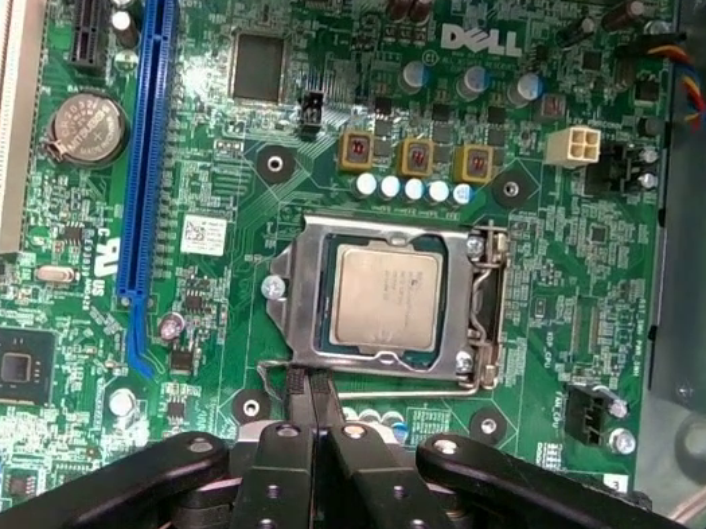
Confirm or deny: the cpu is wider than 0.6 in.
Yes.
Give an estimate of the distance between the green board seen at (207, 284) and the metal retention bracket seen at (300, 284). Answer in inches.
About 1.1 in.
How far into the scene is the cpu, counting from the camera? Answer in inches.
About 6.3 in.
